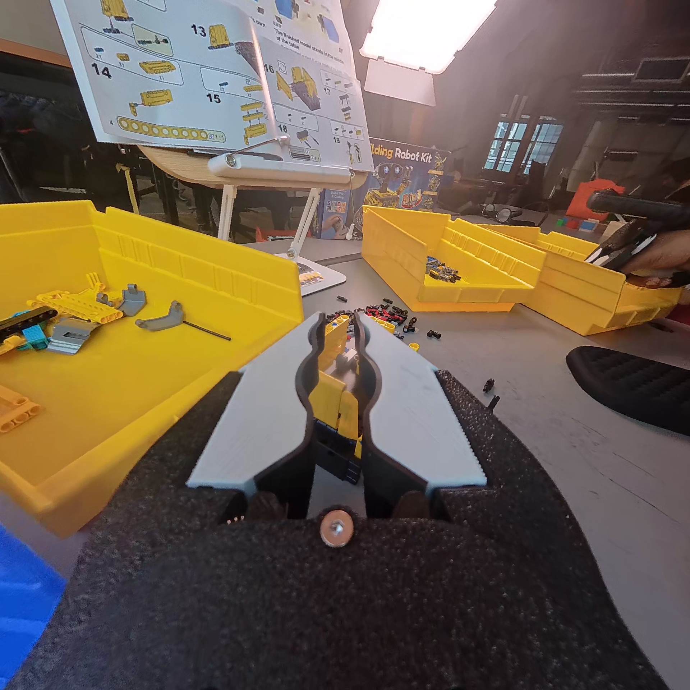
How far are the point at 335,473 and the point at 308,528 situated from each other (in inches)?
6.25

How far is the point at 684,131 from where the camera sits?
4157 mm

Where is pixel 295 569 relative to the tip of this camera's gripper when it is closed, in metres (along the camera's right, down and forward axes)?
(-0.008, 0.051, -0.106)

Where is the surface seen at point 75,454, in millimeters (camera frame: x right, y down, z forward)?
(-175, 71, 188)

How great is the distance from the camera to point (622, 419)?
0.973ft

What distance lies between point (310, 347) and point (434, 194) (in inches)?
31.61

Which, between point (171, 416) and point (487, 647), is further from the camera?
point (171, 416)

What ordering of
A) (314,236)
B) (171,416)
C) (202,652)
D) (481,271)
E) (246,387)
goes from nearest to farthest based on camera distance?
(202,652) < (246,387) < (171,416) < (481,271) < (314,236)

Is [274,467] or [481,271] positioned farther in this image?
[481,271]

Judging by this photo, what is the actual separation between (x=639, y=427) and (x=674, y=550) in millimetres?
135

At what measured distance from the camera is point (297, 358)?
102 mm

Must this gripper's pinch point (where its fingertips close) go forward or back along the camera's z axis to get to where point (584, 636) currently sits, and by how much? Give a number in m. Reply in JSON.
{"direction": "back", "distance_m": 0.112}

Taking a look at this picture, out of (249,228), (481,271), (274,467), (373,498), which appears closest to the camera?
(274,467)

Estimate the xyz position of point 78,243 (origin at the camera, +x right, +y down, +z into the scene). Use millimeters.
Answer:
(-302, -116, 329)

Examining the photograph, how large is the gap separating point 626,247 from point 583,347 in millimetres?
215

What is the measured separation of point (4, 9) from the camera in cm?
200.0

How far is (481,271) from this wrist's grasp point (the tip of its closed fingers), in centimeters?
49.3

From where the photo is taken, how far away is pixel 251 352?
0.732 feet

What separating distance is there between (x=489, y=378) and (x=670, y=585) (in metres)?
0.188

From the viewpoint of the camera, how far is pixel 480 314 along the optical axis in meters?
0.469

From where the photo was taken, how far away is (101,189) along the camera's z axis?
68.33 inches

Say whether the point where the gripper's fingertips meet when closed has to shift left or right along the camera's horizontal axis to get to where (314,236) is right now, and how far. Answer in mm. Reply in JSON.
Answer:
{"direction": "left", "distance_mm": 78}

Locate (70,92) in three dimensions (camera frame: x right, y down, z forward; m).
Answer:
(-1.104, -1.014, 1.165)

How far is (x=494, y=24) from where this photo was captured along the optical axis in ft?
9.192

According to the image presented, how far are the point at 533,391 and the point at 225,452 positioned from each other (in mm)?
340

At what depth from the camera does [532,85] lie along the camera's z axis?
2.713m

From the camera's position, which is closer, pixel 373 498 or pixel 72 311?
pixel 373 498
